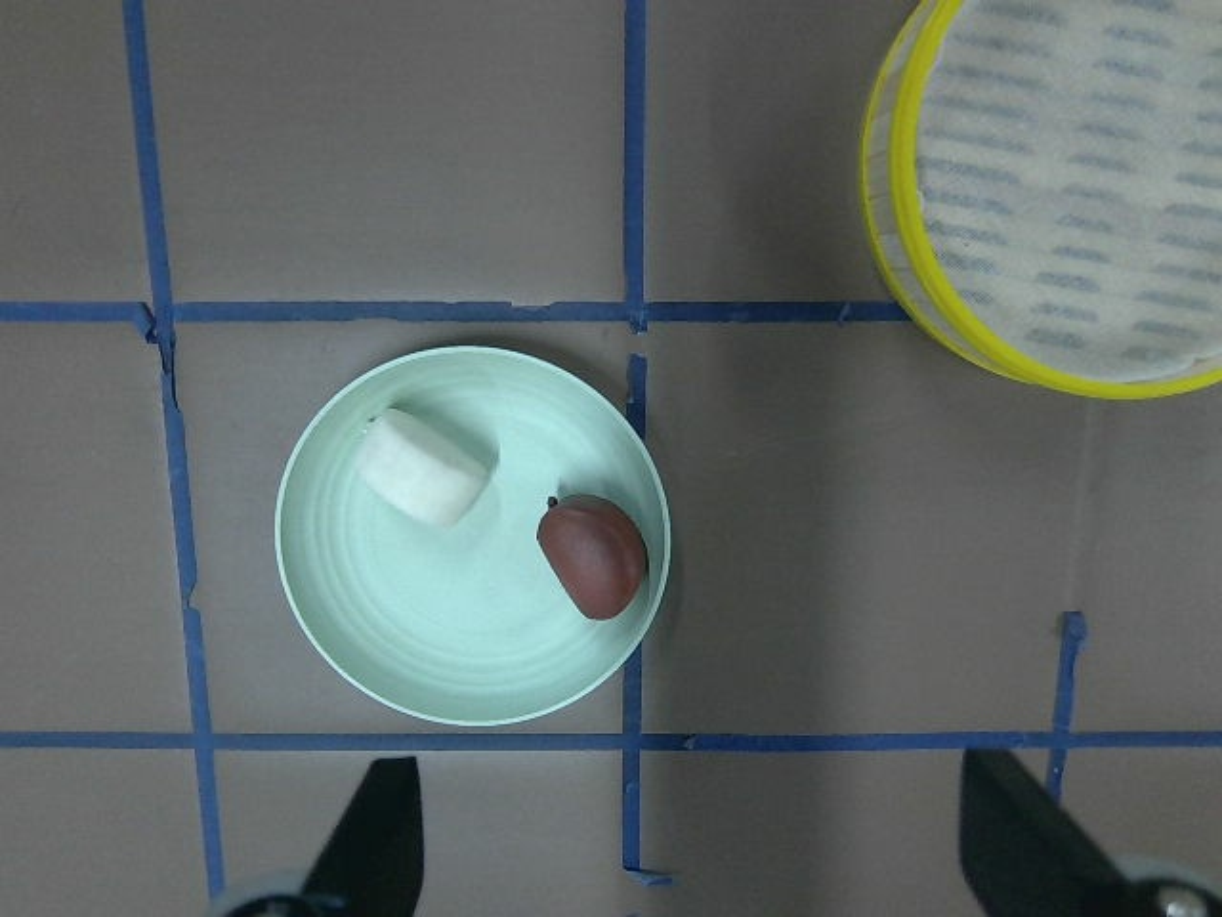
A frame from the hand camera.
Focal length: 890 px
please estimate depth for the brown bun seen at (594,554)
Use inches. Its depth is about 17.1in.
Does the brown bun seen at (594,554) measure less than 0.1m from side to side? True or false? true
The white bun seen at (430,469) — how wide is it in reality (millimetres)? The white bun seen at (430,469): about 42mm.
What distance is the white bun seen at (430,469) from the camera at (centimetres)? It's about 43.1cm away.
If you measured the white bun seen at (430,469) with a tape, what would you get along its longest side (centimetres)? I'd say 6.3cm.
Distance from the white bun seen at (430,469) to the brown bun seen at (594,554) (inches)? ~3.6in
